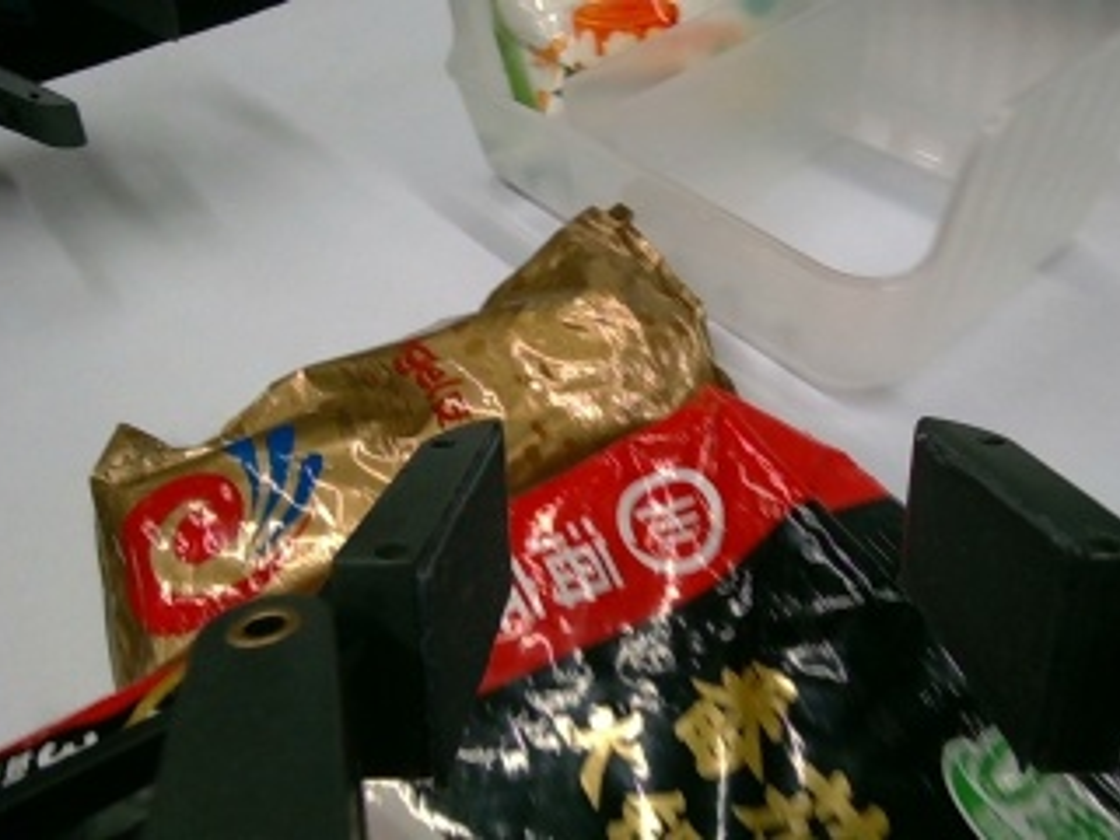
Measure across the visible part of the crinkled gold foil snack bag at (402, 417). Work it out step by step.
True size ≈ 17.7 cm
Endpoints: (101, 566), (679, 282)
Size in the image = √((679 - 101)² + (566 - 282)²) = 644 px
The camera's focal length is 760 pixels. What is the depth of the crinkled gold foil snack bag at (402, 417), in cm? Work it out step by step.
Depth = focal length · true size / size in the image = 760 · 17.7 / 644 = 20.9 cm
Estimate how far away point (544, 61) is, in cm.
29.0
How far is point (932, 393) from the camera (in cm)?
23.3
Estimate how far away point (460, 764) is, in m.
0.146
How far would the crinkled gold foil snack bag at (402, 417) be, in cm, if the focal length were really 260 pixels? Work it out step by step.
Depth = focal length · true size / size in the image = 260 · 17.7 / 644 = 7.1 cm
